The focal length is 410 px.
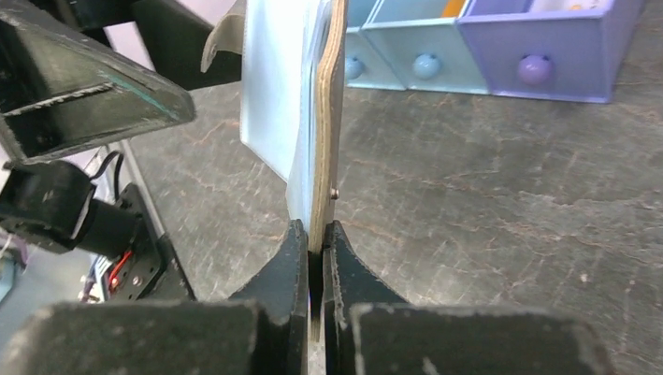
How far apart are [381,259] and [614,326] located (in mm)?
138

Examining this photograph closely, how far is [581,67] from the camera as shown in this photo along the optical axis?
228 millimetres

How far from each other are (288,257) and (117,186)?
0.56 meters

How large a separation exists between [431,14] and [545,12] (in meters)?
0.14

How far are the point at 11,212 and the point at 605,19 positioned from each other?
48.9cm

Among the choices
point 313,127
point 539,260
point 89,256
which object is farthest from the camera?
point 89,256

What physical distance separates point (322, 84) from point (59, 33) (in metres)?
0.12

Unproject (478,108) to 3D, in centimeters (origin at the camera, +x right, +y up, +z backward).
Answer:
(10.7, 5.8, -29.7)

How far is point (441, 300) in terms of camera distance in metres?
0.25

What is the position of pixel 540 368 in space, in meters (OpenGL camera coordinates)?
(0.016, -0.014, -0.031)

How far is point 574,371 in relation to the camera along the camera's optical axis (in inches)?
1.23

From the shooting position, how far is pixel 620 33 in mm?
227

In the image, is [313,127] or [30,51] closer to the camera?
[313,127]

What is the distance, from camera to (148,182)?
56.0 cm

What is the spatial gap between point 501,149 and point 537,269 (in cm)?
8.4

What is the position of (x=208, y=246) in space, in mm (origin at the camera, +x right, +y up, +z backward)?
(-127, -61, -417)

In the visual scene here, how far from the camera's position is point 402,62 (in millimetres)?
309

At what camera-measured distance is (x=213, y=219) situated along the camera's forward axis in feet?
1.41

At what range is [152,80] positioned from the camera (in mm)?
167

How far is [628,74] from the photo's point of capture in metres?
0.25

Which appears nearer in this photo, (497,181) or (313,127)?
(313,127)

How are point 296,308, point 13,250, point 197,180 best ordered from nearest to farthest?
point 296,308 < point 197,180 < point 13,250
